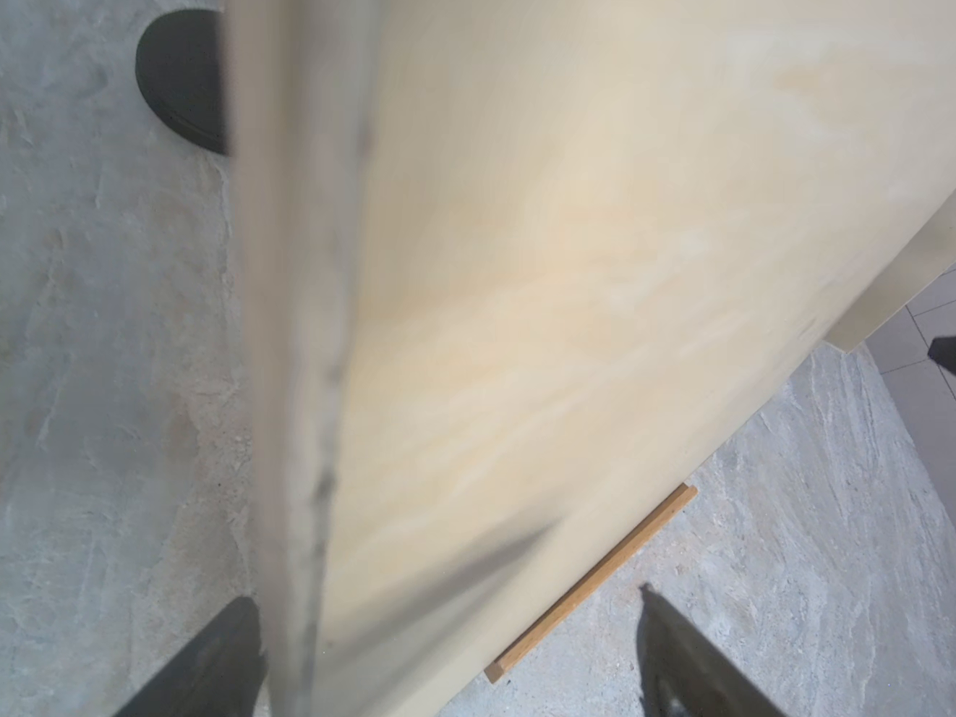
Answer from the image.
In the wrist-mounted camera's picture, how far above or below the tool's aim does the black round-based stand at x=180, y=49 appear? Answer in a sentence.
It's 10.1 centimeters up.
The black round-based stand: how far in front of the fingers, along the direction the hand points? Tell me briefly.
About 31.4 centimeters along the axis.
Should the hand be moved left or right to match up with the black round-based stand? Answer in a sentence.
I'd say left.
